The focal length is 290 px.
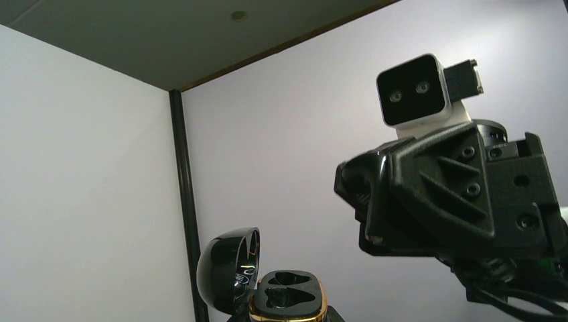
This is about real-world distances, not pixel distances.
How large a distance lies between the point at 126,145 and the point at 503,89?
2.975 ft

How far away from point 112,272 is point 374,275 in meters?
0.613

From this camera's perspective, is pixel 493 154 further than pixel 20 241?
No

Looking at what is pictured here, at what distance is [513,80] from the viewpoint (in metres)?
0.606

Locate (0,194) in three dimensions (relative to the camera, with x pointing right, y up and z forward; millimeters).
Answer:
(-507, -55, 511)

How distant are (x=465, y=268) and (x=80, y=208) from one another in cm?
71.7

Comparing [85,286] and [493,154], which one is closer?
[493,154]

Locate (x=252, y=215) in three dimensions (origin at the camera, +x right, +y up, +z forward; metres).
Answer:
(-0.097, -0.151, 0.842)

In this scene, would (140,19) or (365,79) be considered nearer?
(365,79)

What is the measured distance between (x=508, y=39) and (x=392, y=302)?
63.2 cm

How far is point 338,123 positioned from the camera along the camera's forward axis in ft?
2.488

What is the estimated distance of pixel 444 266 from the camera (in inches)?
25.07

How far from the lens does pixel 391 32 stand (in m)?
0.721

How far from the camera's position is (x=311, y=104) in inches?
31.28

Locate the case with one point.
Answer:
(289, 302)

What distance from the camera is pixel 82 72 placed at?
27.48 inches

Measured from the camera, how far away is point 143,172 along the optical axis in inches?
31.74

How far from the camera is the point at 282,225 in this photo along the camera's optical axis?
0.802 m
